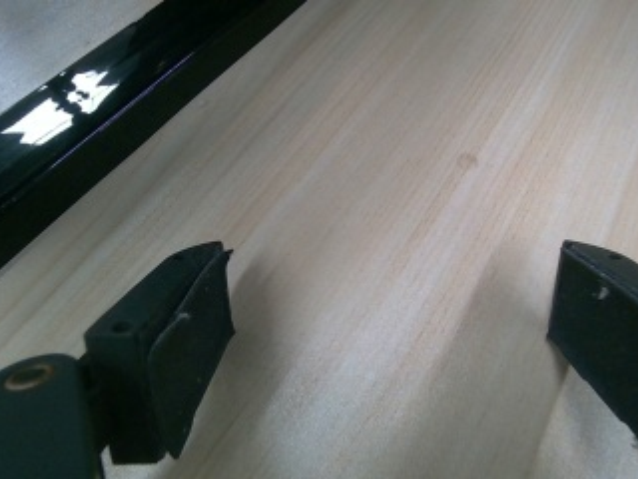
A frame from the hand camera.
| depth at the point at x=182, y=194 | 12.5 cm. |
| distance from the point at x=226, y=188 to the point at x=182, y=194 | 1.2 cm. |
| the point at x=615, y=308 or the point at x=316, y=442 in front | The point at x=615, y=308. |
| the point at x=164, y=312 camera depth | 6.9 cm. |
| the point at x=248, y=338 camera distance | 10.5 cm. |
| sensor-to-point at x=226, y=188 distance | 12.6 cm. |
